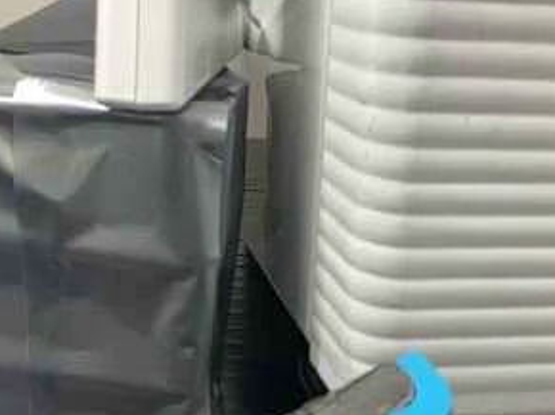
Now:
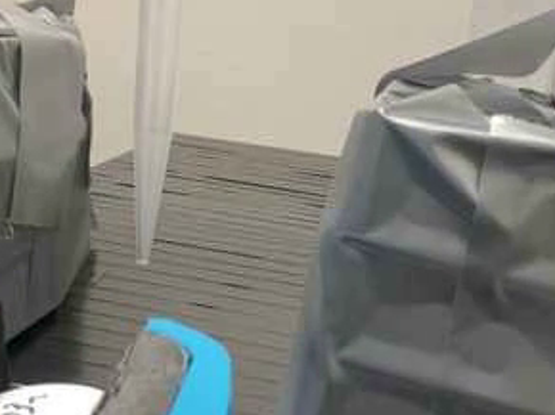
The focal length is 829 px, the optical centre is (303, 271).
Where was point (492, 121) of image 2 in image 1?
[19, 86]
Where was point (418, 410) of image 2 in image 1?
[15, 399]
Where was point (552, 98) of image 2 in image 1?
hidden
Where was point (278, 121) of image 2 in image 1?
hidden
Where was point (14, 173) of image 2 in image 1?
out of view
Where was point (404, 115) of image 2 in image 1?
out of view
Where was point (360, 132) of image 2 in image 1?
out of view
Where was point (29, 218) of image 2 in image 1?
out of view
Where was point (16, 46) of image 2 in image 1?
out of view
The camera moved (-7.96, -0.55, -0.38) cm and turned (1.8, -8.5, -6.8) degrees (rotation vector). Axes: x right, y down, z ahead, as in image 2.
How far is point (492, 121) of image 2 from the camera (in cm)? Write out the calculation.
Match in image 1: (19, 86)
Lens distortion: small
Corrected for the turn = (19, 86) rotated by (-1.8, 8.5, 6.8) degrees = (173, 96)
Shift in x = 173 - 492 = -319 px
Pixels from centre = 173 - 303 = -130 px
Depth = (focal length · move right - pixels from centre · move ahead) / shift = (829 · (-7.96) - (-130) · (-0.38)) / (-319) = (-6598.84 - 49.4) / (-319) = -6648.24 / (-319) = 20.8 cm
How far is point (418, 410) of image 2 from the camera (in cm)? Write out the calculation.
Match in image 1: (15, 399)
Lens distortion: small
Corrected for the turn = (15, 399) rotated by (-1.8, 8.5, 6.8) degrees = (132, 393)
Shift in x = 132 - 418 = -286 px
Pixels from centre = 132 - 303 = -171 px
Depth = (focal length · move right - pixels from centre · move ahead) / shift = (829 · (-7.96) - (-171) · (-0.38)) / (-286) = (-6598.84 - 64.98) / (-286) = -6663.82 / (-286) = 23.3 cm
